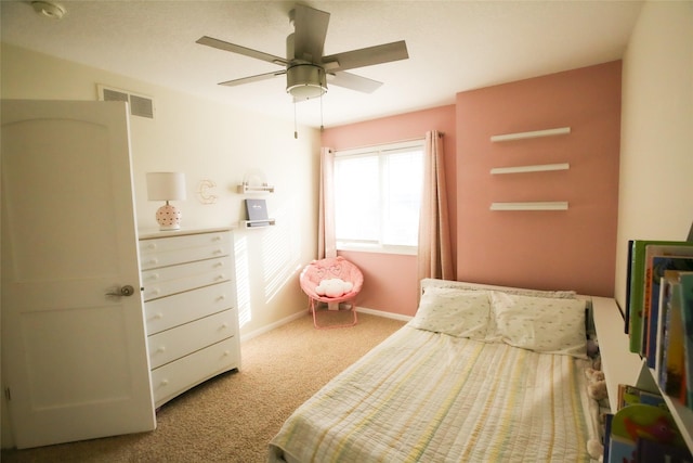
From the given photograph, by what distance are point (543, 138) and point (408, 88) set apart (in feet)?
4.03

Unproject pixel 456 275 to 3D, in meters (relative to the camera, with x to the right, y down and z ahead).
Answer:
(1.18, 0.48, 3.41)

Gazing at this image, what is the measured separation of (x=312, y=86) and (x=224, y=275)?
5.77ft

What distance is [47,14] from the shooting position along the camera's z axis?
1623 mm

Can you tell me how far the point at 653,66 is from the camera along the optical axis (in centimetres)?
154

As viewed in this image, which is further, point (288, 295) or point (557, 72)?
point (288, 295)

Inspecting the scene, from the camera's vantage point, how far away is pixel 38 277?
185 centimetres

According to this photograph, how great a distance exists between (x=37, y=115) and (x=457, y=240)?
10.7ft

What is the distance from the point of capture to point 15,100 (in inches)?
68.0

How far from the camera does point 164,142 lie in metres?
2.74

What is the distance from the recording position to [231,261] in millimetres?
2758

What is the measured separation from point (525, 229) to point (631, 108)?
112cm

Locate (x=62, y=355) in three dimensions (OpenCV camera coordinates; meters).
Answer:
(-1.73, 0.75, 1.93)

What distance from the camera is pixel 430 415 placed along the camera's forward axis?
1.47 meters

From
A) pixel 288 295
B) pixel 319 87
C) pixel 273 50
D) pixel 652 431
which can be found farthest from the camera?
pixel 288 295

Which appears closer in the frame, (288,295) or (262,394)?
(262,394)

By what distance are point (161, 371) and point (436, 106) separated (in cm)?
351

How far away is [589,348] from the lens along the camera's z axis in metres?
2.09

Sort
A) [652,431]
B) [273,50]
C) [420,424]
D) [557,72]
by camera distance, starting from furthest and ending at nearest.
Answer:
1. [557,72]
2. [273,50]
3. [420,424]
4. [652,431]

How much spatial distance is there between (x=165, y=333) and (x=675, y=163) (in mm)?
3005

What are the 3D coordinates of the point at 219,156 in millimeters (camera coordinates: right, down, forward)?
(-1276, -749, 3176)

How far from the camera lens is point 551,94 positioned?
8.61 ft

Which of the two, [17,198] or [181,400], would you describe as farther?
[181,400]
